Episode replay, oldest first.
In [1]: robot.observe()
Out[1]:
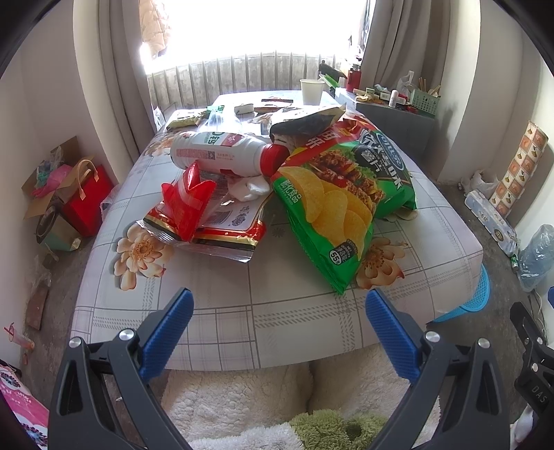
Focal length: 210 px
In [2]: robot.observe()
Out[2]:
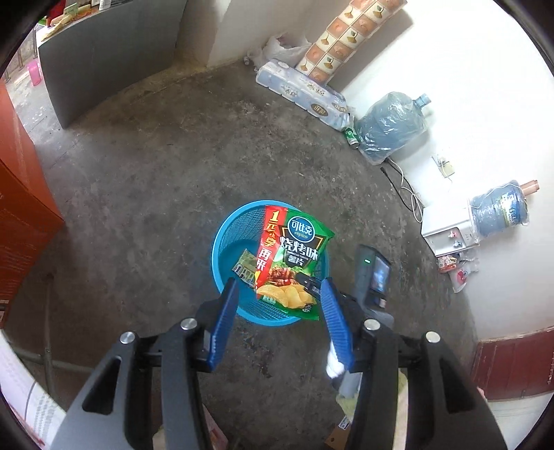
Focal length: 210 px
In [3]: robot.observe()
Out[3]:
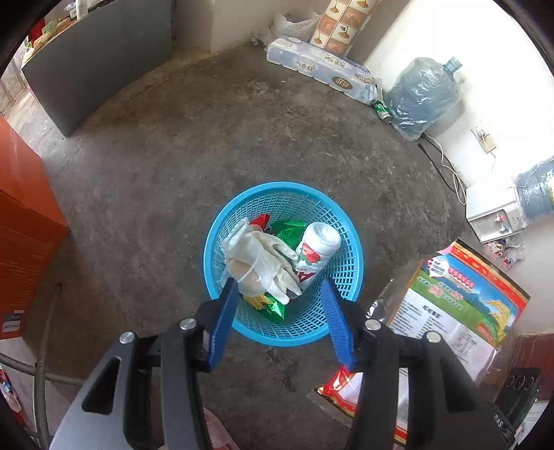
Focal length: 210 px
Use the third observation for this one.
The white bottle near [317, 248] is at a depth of 34.0 cm.
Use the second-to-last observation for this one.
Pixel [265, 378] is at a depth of 53.3 cm.
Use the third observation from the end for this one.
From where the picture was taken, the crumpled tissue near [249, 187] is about 22.0 cm away.
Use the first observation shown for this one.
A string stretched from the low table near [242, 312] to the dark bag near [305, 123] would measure 20.3 cm.
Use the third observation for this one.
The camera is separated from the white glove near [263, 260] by 35.5 cm.
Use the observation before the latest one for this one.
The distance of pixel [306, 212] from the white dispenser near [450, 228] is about 91.7 cm.
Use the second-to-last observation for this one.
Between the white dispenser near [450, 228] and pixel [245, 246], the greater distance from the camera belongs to the white dispenser near [450, 228].
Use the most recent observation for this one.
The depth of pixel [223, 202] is 52.4 cm.
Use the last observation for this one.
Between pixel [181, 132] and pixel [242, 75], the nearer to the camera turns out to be pixel [181, 132].
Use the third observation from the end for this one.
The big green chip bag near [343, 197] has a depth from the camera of 18.9 cm.
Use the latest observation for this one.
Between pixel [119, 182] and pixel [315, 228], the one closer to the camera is pixel [315, 228].
